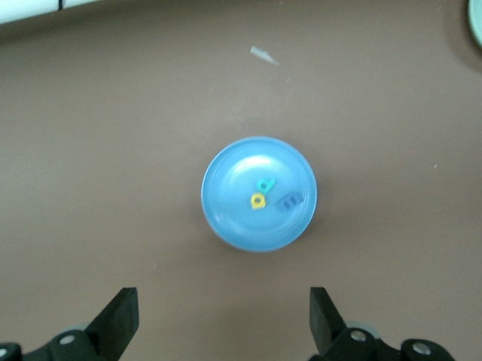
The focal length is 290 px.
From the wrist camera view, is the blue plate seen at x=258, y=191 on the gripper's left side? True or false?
False
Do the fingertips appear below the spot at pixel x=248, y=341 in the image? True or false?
False
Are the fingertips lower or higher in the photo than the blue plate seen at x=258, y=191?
Lower
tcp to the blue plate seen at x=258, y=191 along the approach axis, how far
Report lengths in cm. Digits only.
35.3
